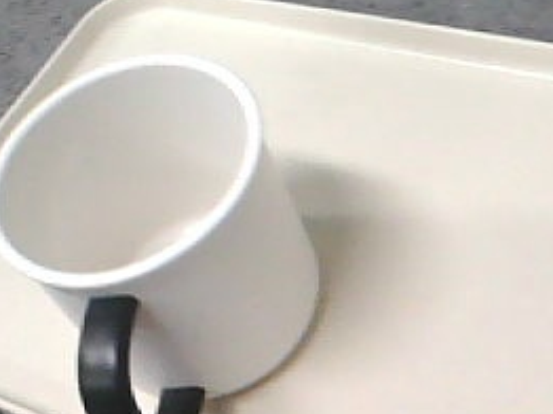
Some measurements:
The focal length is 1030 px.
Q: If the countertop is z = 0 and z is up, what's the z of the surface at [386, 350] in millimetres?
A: 0 millimeters
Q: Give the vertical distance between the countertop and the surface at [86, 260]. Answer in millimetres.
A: 46 millimeters
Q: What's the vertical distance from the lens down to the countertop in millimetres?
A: 303 millimeters
